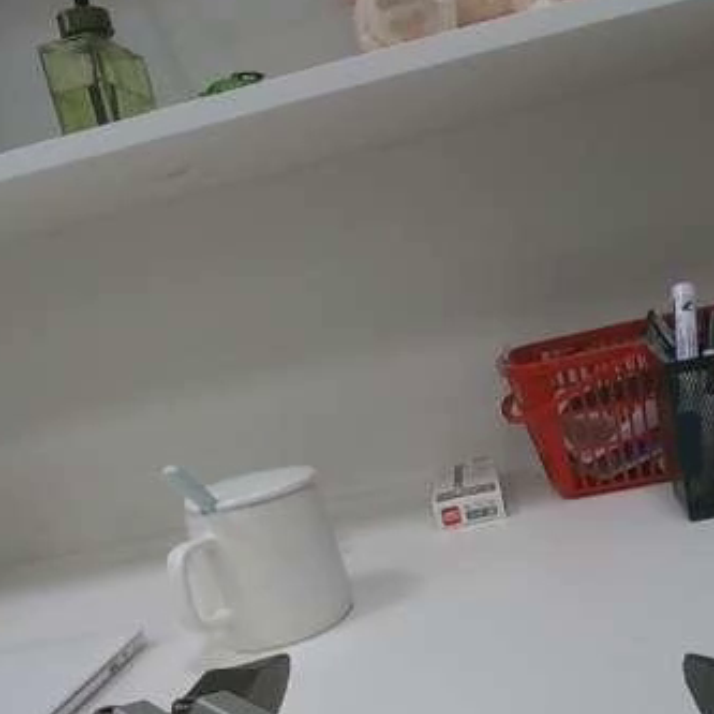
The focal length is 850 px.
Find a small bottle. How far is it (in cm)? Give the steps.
Pixel: (95, 78)
Edges: (45, 78), (134, 52)
Span in pixels = √((134 - 45)² + (78 - 52)²) = 93 px
Physical span ≈ 7.3 cm
Depth = focal length · physical span / span in pixels = 850 · 7.3 / 93 = 66.7 cm
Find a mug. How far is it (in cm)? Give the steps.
Pixel: (258, 573)
Edges: (173, 586), (336, 539)
Span in pixels = √((336 - 173)² + (586 - 539)²) = 170 px
Physical span ≈ 10.1 cm
Depth = focal length · physical span / span in pixels = 850 · 10.1 / 170 = 50.5 cm
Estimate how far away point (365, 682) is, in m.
0.440
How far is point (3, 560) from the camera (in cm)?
91.5
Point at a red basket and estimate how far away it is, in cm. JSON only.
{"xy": [586, 395], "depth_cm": 64.3}
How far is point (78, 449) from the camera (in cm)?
87.9
